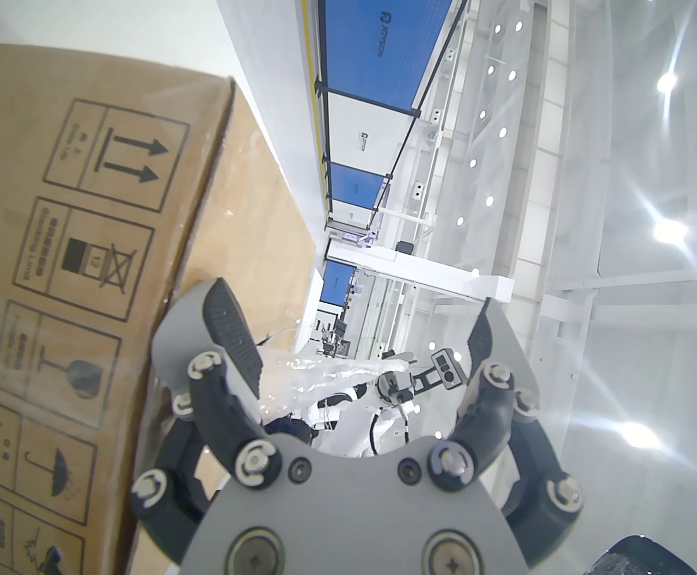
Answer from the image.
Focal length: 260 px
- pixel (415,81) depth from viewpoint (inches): 93
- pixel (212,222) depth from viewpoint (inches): 3
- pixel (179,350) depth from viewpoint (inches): 3
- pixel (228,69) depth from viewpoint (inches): 12
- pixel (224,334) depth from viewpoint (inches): 3
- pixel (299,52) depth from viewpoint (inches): 80
